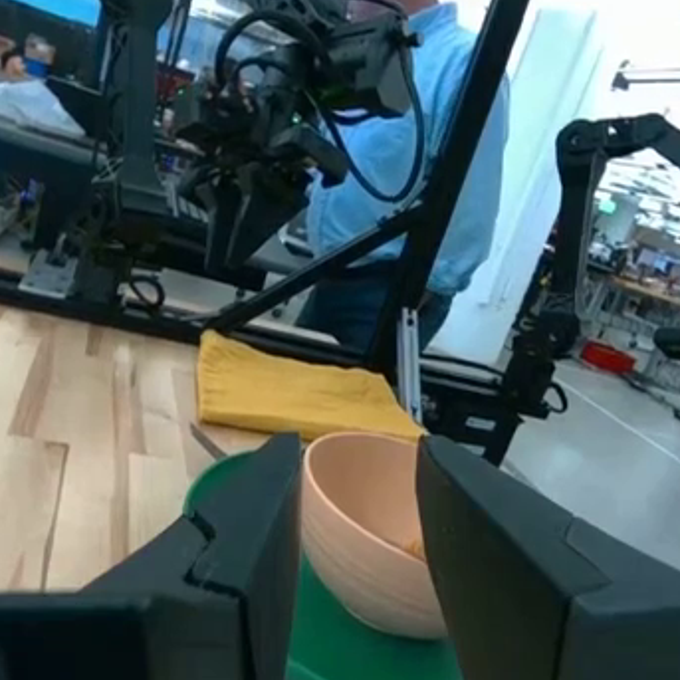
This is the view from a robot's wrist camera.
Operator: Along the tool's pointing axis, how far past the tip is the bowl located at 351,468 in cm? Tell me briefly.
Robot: Estimated 27.2 centimeters.
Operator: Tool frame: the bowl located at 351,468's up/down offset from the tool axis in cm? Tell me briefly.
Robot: Estimate: 16.1 centimeters down.
